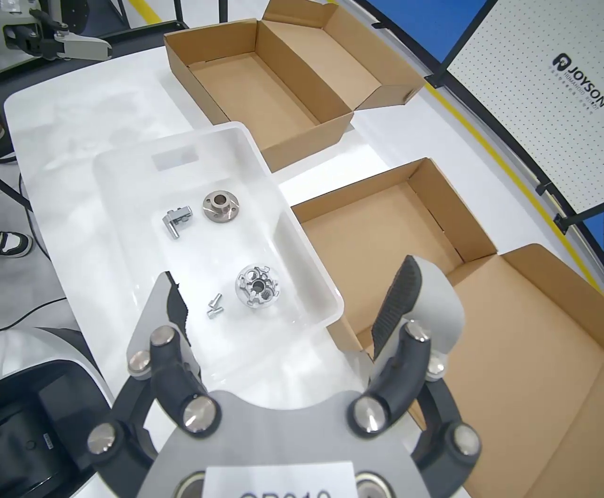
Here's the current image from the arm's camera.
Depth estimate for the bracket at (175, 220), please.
The z-distance from the camera to the bracket at (175, 220) is 13.3 inches.

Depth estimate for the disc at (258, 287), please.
The z-distance from the camera to the disc at (258, 287) is 11.9 inches.

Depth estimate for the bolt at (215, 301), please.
The z-distance from the camera to the bolt at (215, 301) is 12.5 inches.

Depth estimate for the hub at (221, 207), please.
The z-distance from the camera to the hub at (221, 207) is 13.7 inches.

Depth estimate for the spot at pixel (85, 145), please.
The z-distance from the camera to the spot at pixel (85, 145) is 13.9 inches.

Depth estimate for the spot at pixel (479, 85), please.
The z-distance from the camera to the spot at pixel (479, 85) is 53.4 inches.

